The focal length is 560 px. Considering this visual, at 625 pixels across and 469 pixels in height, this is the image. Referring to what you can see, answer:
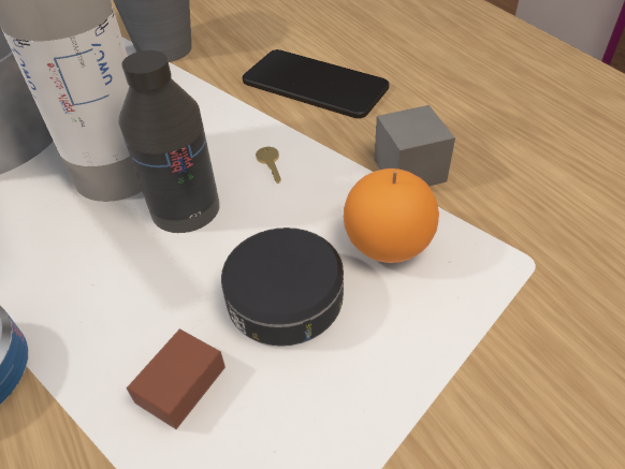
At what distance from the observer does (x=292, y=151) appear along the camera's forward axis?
52.6cm

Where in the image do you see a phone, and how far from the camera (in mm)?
(317, 83), 591 mm

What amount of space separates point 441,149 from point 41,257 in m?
0.334

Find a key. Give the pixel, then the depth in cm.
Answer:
(270, 160), 51.4 cm

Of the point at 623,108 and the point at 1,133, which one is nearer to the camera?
the point at 1,133

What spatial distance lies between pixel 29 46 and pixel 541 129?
1.467 feet

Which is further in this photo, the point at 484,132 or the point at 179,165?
the point at 484,132

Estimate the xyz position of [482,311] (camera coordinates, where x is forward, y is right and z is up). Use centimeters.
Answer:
(39.7, 12.3, -5.6)

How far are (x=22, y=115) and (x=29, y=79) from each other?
4.31 inches

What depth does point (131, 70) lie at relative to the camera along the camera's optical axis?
1.212ft

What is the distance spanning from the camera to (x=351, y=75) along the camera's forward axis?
0.599 meters

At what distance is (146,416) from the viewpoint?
1.162 ft

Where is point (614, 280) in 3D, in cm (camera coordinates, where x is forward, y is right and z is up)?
(41.2, 22.8, -3.5)

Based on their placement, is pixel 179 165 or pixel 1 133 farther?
pixel 1 133

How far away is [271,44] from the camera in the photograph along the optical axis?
0.665 m

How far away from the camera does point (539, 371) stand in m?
0.364

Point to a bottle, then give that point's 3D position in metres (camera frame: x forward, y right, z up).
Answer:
[166, 145], at (0.394, -0.102, 0.063)

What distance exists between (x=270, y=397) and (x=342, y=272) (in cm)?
9.5

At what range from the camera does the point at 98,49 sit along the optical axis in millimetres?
398

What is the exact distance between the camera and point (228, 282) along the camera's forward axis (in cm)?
37.9
